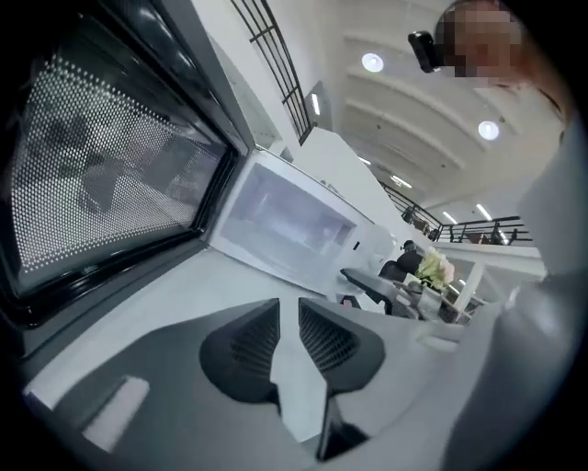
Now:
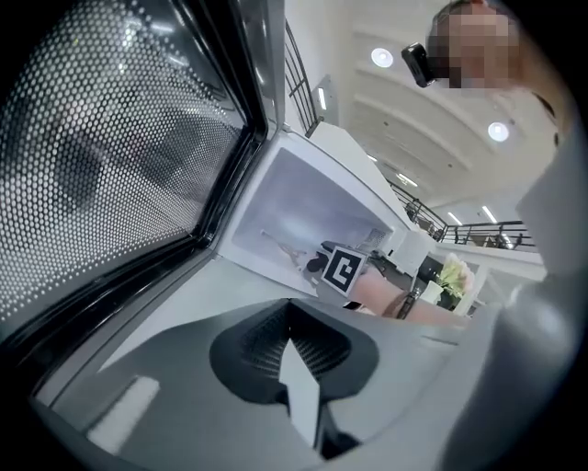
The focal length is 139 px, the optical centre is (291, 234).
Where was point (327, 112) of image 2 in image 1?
[320, 117]
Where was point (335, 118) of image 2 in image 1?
[329, 122]
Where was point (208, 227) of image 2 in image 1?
[201, 222]
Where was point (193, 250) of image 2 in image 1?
[187, 239]
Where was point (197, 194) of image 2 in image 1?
[192, 197]
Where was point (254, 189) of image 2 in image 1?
[236, 194]
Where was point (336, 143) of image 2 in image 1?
[329, 148]
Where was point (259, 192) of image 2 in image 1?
[240, 196]
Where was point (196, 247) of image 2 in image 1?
[191, 237]
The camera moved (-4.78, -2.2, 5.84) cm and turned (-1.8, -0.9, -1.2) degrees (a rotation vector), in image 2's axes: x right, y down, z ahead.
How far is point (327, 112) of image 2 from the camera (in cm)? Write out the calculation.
Same point in image 1: (320, 117)
Lens distortion: too large to triangulate
Estimated depth: about 347.1 cm
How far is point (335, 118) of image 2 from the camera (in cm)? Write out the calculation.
Same point in image 1: (329, 122)
Lens distortion: too large to triangulate
Estimated depth: about 355.5 cm
